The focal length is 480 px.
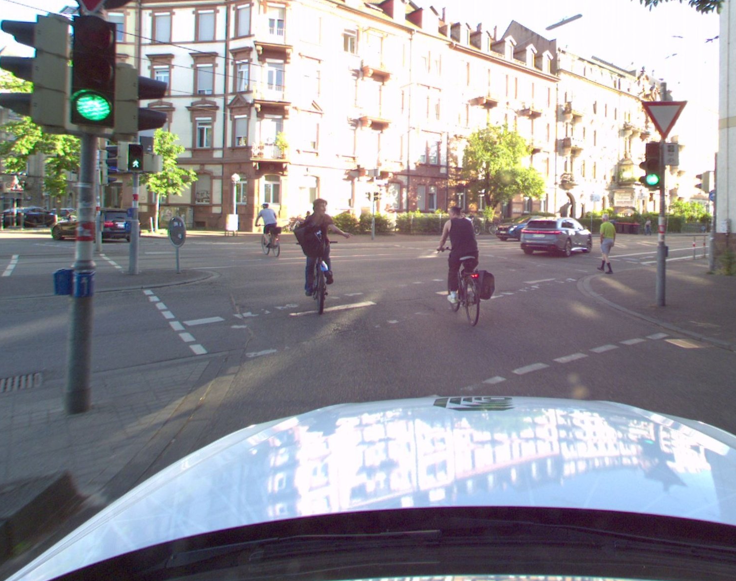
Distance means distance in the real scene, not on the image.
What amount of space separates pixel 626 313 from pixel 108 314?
8.12 meters

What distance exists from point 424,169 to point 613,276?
2671 cm

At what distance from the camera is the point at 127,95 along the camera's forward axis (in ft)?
14.0

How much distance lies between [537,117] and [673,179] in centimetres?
3041

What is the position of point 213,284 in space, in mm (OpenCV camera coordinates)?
(-2962, -199, 10604)

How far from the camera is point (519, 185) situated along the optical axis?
3463cm

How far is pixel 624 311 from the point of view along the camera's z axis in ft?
26.3

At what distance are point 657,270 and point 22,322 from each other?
14.8 meters

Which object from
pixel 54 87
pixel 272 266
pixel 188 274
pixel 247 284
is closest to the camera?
pixel 54 87

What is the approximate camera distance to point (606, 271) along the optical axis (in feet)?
44.9

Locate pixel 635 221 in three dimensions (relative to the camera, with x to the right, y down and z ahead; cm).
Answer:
(2746, -662, 4484)

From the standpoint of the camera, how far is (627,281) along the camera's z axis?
1131 cm

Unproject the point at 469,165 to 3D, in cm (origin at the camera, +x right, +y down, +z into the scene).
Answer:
(842, -1009, 3798)

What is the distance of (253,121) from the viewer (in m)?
31.8

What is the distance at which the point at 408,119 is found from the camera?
119ft

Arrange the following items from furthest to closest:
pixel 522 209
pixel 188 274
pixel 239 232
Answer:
pixel 522 209, pixel 239 232, pixel 188 274

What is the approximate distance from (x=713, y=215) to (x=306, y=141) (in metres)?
26.3

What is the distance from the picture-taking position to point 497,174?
35632 mm

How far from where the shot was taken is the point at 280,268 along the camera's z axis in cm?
1281

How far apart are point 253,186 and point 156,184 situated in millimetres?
5309

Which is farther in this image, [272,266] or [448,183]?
[448,183]

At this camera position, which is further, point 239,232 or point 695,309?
point 239,232
